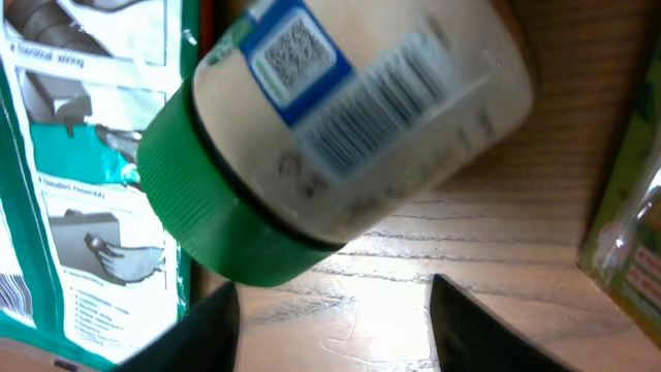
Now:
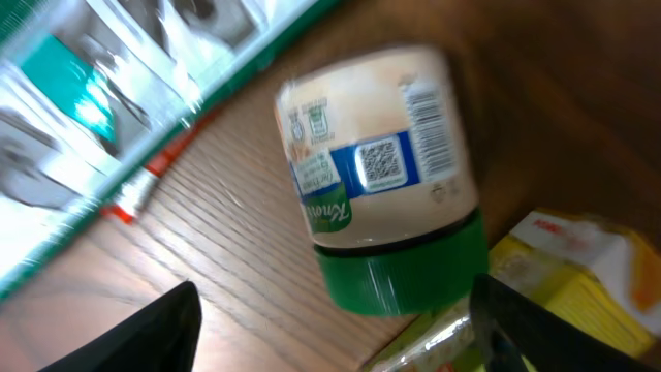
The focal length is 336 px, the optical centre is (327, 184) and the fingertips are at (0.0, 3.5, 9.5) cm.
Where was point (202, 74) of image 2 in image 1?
[163, 53]
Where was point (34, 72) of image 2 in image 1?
[47, 164]
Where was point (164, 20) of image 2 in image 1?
[86, 25]
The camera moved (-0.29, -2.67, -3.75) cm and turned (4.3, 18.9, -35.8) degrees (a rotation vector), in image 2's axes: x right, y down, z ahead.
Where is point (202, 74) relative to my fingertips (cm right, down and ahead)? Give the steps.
Match in image 1: (163, 53)
Lens distortion: small
Corrected for the turn = (163, 53) rotated by (-4.3, -18.9, 35.8) degrees = (143, -59)
Shift in y = -59 - 74 = -133 px
Pixels from centre = -59 - 184 = -243 px
Depth = (focal length * move down - pixels from centre * move ahead) / shift = (336 * (-2.67) - (-243) * (-3.75)) / (-133) = (-897.12 - 911.25) / (-133) = -1808.37 / (-133) = 13.6 cm
Right of the camera = (x - centre x) * depth / focal length = (202 - 327) * 13.6 / 336 = -5.1 cm
Down from the camera = (y - centre y) * depth / focal length = (74 - 184) * 13.6 / 336 = -4.5 cm
From the fingertips = (right, down, depth) - fingertips = (-5.1, -4.5, 13.6) - (0.0, 3.5, 9.5) = (-5.1, -8.0, 4.1) cm
Between the fingers? no
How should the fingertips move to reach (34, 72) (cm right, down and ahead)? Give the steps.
Match in image 1: (47, 164)
Lens distortion: small
Corrected for the turn = (47, 164) rotated by (-4.3, -18.9, 35.8) degrees = (-104, -80)
Shift in y = -80 - 72 = -152 px
Pixels from centre = -80 - 184 = -264 px
Depth = (focal length * move down - pixels from centre * move ahead) / shift = (336 * (-2.67) - (-264) * (-3.75)) / (-152) = (-897.12 - 990) / (-152) = -1887.12 / (-152) = 12.4 cm
Right of the camera = (x - centre x) * depth / focal length = (34 - 327) * 12.4 / 336 = -10.8 cm
Down from the camera = (y - centre y) * depth / focal length = (72 - 184) * 12.4 / 336 = -4.1 cm
From the fingertips = (right, down, depth) - fingertips = (-10.8, -4.1, 12.4) - (0.0, 3.5, 9.5) = (-10.8, -7.6, 2.9) cm
Between the fingers? no
